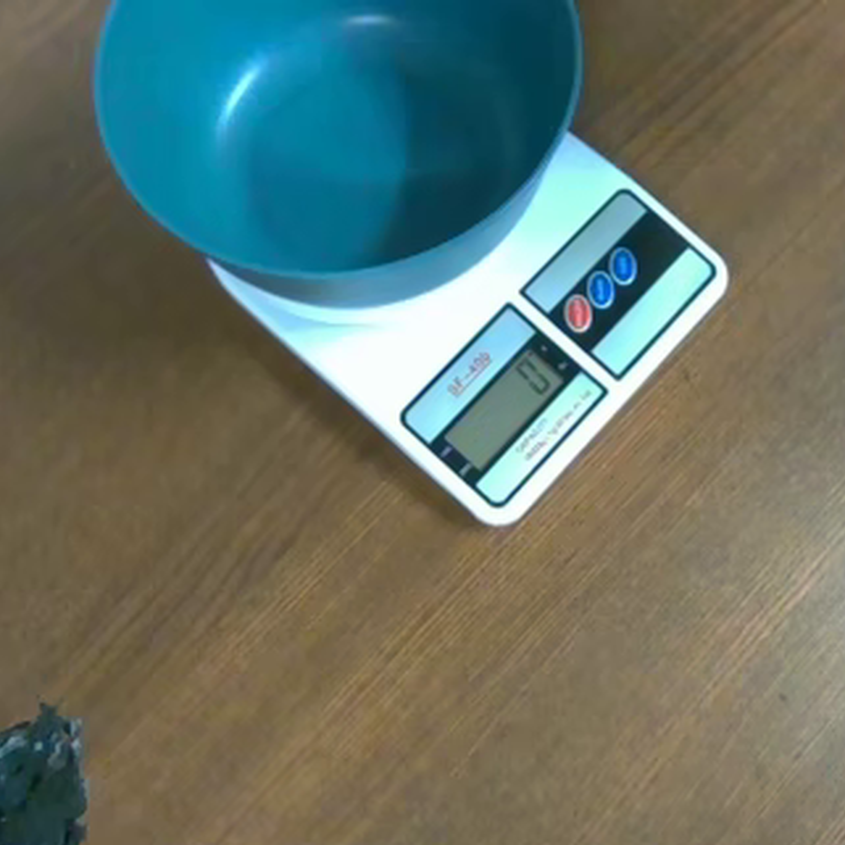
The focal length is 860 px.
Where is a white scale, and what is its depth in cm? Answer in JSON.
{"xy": [493, 367], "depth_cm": 35.0}
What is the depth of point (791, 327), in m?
0.374
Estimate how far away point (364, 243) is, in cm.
34.9
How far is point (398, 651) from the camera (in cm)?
34.2
